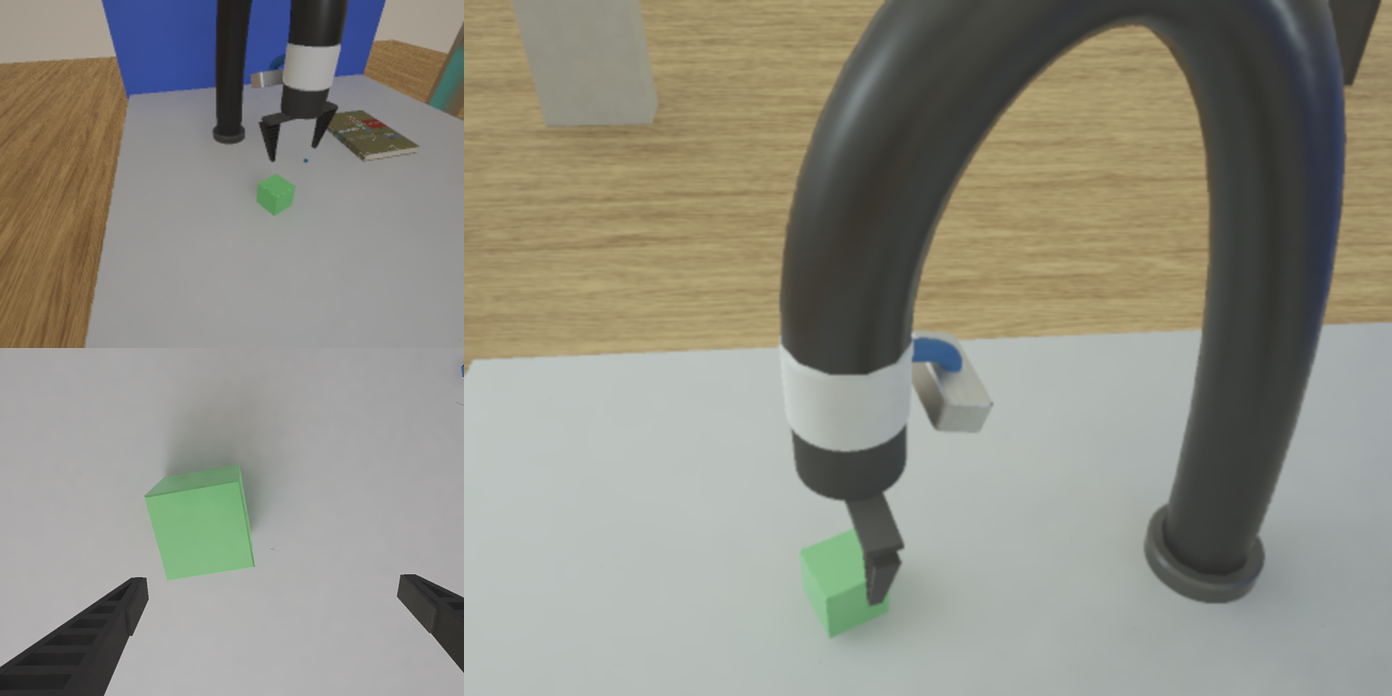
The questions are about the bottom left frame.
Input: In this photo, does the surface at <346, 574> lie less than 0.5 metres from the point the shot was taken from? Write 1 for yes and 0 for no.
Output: 1
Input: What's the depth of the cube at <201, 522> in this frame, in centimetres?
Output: 16.6 centimetres
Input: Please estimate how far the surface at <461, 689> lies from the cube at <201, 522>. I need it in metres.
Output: 0.256 metres
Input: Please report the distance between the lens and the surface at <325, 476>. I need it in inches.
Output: 8.1 inches
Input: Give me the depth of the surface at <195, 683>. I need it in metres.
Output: 0.262 metres
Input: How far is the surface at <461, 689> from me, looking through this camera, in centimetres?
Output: 26.0 centimetres
